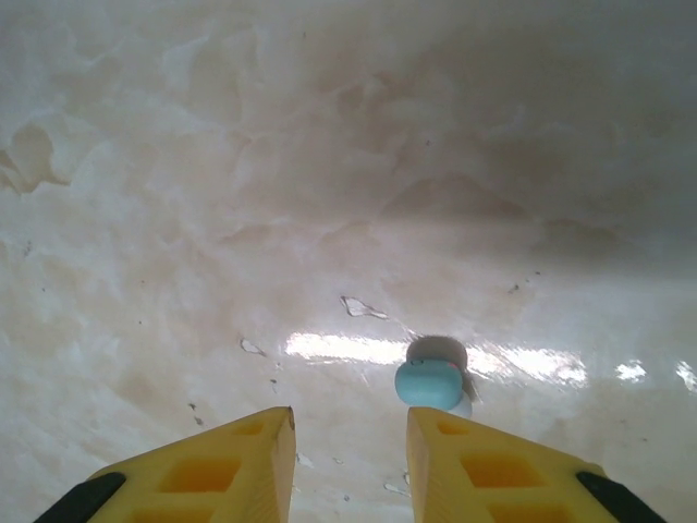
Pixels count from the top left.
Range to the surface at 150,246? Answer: 6.9 in
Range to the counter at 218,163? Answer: 6.0 in
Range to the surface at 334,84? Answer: 5.1 in
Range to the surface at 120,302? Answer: 7.6 in
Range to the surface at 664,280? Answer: 4.4 in
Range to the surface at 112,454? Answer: 9.2 in
